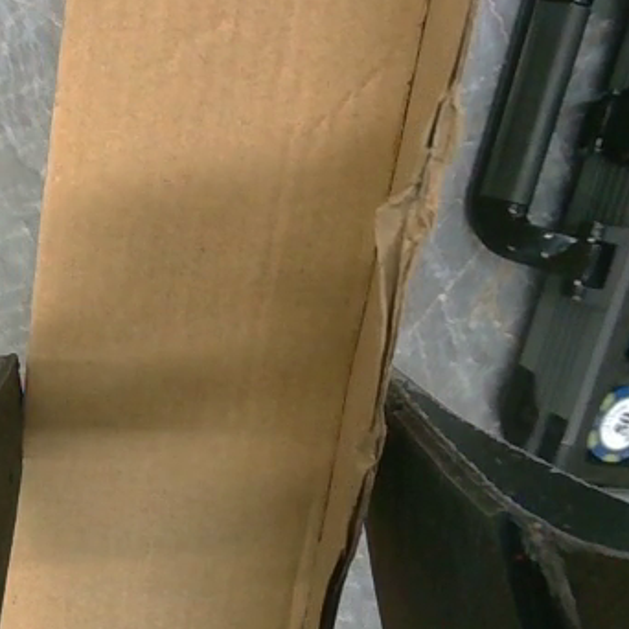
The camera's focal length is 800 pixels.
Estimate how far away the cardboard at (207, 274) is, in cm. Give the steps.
Actual size ≈ 6.1 cm
Edge pixels: (39, 255), (399, 296)
Apparent size = √((399 − 39)² + (296 − 255)²) = 362 px
Depth = focal length × actual size / apparent size = 800 × 6.1 / 362 = 13.5 cm
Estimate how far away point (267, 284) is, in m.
0.140
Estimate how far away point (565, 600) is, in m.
0.064
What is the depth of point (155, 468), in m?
0.150
